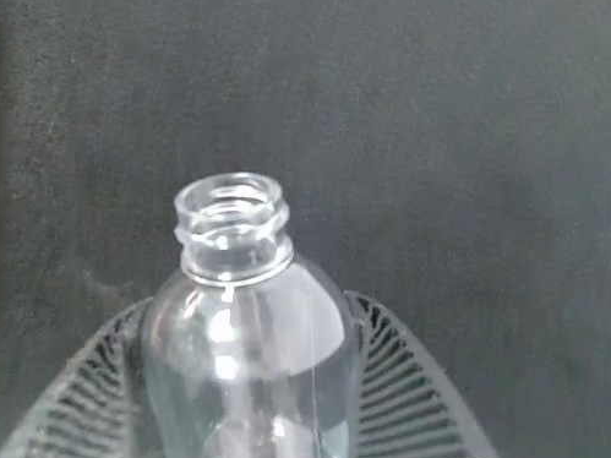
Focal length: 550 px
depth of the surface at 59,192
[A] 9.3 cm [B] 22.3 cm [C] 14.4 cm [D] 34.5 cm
[B]
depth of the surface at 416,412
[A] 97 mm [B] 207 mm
[A]
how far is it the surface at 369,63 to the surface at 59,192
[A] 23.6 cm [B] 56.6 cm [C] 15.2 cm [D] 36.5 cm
[C]
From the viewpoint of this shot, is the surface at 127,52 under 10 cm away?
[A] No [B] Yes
[A]
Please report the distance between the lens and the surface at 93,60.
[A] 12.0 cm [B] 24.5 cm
[B]
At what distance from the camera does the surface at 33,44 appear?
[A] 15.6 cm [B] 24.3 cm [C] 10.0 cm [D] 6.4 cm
[B]
